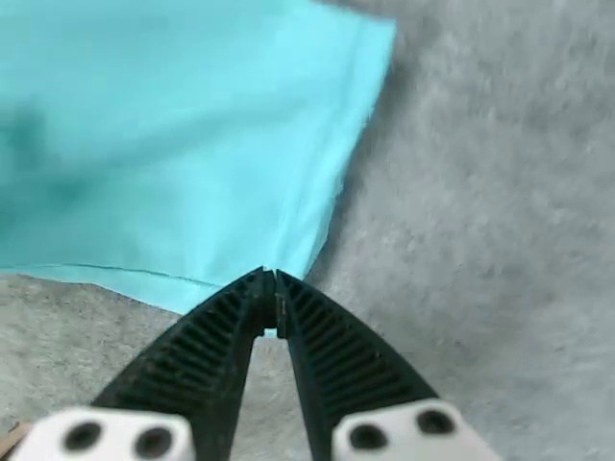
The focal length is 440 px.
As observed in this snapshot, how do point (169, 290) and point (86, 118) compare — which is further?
point (169, 290)

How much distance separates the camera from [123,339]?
9.37 inches

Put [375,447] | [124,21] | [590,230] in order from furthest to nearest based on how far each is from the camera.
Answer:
[590,230], [124,21], [375,447]

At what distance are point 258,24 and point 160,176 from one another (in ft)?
0.261

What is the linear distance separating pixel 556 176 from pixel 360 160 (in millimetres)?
91

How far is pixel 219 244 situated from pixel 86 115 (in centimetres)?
8.1

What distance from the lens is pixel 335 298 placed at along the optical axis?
0.228m

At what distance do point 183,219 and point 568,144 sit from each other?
0.589 ft

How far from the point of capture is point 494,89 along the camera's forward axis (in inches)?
7.33

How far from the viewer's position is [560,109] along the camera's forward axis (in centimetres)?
18.9

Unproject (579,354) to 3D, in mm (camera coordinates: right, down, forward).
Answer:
(155, 72, 244)

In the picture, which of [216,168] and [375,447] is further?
[216,168]

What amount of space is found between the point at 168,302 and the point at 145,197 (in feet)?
0.185

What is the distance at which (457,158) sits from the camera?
19.8 centimetres

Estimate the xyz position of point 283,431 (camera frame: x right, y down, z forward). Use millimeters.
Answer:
(-11, 126, 267)

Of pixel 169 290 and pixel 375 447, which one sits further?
pixel 169 290

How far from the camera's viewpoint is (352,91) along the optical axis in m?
0.182

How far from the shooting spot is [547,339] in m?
0.240

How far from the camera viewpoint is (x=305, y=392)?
0.093 meters

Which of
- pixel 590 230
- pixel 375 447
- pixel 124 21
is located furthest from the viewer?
pixel 590 230

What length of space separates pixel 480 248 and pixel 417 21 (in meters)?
0.110

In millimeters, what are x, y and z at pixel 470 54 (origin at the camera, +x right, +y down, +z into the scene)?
(69, -71, 181)

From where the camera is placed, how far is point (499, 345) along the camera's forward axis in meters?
0.241
